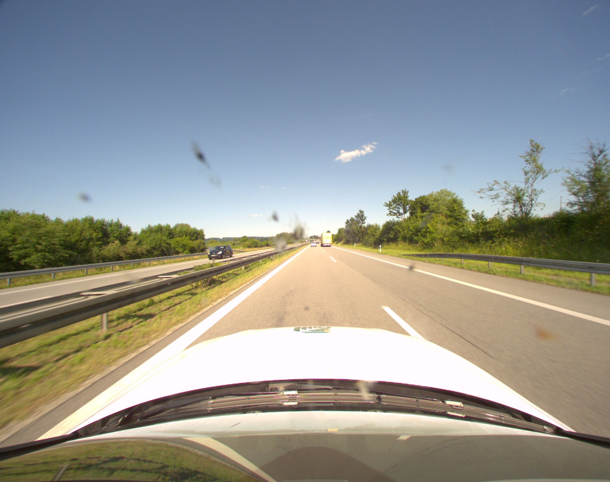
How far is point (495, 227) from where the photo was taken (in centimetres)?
1536

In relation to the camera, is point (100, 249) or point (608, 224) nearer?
point (608, 224)

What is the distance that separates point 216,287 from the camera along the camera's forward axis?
7.83 meters

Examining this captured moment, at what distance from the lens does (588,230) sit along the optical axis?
36.4 feet

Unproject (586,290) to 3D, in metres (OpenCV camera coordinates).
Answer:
(8.03, 1.45, 6.62)

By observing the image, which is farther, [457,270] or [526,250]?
[526,250]

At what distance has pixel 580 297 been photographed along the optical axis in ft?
19.2

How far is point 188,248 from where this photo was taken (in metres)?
45.4

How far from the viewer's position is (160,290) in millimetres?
5025

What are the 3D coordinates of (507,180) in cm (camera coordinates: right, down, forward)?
(1296, -382, 1496)

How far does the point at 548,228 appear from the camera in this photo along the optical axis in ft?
45.2

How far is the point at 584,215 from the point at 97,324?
18119mm

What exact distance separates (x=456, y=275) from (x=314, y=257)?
44.3 feet

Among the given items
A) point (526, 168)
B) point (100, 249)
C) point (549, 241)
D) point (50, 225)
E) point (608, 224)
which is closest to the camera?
point (608, 224)

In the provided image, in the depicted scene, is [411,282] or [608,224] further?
[608,224]

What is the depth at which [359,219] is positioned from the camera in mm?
59754

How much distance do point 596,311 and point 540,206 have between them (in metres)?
14.8

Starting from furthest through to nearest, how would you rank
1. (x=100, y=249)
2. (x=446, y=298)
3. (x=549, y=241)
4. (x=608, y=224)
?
(x=100, y=249) > (x=549, y=241) > (x=608, y=224) > (x=446, y=298)

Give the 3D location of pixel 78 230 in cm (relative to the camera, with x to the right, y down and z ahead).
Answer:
(-2571, -94, 2545)

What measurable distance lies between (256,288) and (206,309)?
2388 millimetres

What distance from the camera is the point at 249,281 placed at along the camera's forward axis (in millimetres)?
9054

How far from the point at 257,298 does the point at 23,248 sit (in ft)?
92.4

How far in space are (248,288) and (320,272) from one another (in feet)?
15.1
